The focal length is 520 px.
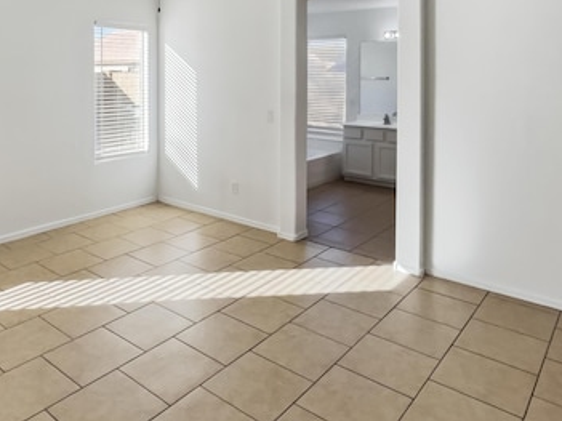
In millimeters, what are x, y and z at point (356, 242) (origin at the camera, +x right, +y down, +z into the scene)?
(676, 286, 5086)

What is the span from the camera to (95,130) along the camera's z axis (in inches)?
208

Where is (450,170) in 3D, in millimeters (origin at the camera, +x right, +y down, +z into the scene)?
(1243, -317, 4111)

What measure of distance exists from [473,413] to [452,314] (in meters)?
1.07

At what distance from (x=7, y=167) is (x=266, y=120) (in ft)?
8.29

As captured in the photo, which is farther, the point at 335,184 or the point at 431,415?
the point at 335,184

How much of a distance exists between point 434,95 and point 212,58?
2.37m

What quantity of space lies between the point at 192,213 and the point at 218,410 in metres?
3.45

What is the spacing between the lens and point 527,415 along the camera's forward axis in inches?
106

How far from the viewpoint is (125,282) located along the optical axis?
393cm

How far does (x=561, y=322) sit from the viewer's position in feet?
12.0

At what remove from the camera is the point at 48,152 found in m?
4.85

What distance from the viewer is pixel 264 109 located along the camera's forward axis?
509cm

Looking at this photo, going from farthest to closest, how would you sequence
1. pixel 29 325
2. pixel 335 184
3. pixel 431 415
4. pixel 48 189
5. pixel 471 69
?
pixel 335 184
pixel 48 189
pixel 471 69
pixel 29 325
pixel 431 415

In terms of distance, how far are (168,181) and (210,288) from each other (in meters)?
2.51

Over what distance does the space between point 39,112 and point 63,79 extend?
0.44 metres

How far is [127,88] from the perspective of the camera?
5.62 metres

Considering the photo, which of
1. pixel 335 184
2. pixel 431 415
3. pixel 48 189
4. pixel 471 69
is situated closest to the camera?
pixel 431 415

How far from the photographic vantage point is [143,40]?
5690 millimetres

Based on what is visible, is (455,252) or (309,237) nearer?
(455,252)

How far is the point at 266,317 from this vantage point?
3499 mm

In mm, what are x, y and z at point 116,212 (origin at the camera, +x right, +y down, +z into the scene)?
(-1884, 18, 5684)

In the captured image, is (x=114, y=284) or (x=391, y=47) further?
(x=391, y=47)
